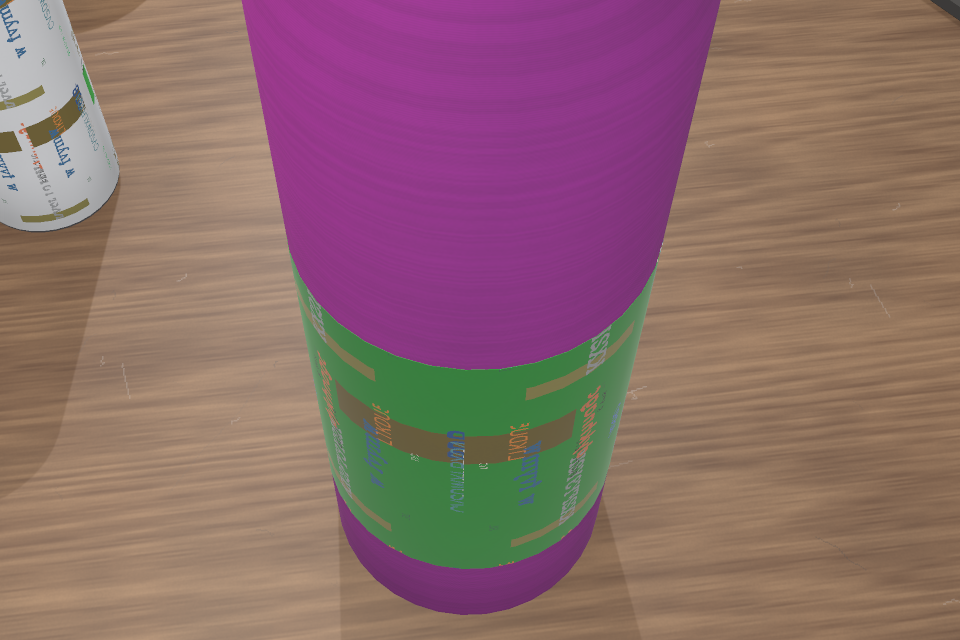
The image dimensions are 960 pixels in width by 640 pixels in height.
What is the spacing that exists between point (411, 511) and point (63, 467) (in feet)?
0.492

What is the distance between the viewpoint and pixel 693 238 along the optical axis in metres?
0.477

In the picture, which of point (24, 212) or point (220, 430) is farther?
point (24, 212)

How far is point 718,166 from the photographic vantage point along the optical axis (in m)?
0.497

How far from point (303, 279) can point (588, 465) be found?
4.04 inches

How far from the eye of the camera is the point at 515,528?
34.1 cm

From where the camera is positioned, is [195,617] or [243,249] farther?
[243,249]

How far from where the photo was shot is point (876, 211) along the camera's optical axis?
48.6 centimetres

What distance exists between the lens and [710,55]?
0.529 metres

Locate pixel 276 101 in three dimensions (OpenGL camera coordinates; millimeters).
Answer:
(-37, 39, -223)

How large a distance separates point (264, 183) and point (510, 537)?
0.205 meters

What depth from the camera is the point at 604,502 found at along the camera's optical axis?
41.7cm

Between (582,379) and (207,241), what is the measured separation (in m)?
0.232

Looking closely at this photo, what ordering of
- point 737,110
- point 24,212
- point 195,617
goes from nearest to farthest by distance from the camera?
point 195,617 < point 24,212 < point 737,110

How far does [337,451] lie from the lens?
1.120ft

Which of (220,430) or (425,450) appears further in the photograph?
(220,430)

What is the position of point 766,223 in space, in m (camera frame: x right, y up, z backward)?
(0.111, 0.037, -0.482)

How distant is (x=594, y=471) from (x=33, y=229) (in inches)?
9.67

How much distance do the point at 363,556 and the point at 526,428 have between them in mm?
125

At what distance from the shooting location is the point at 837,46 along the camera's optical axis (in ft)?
1.751

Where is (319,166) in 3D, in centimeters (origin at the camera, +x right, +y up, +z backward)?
(-2.9, 2.8, -22.5)

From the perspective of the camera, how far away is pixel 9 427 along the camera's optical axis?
428 mm

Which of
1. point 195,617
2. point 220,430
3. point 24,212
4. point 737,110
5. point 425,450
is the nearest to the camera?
point 425,450
